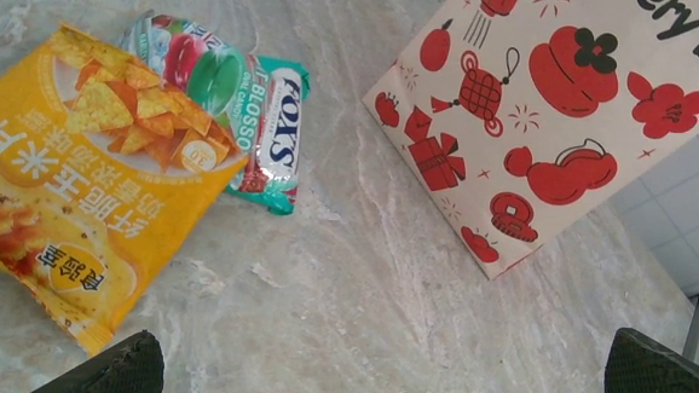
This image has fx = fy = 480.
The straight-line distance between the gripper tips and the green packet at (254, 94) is 27.4 cm.
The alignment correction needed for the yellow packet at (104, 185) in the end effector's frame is 15.6 cm to the left and 4.5 cm down.
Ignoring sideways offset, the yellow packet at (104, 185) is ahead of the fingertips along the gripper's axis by 16.6 cm.
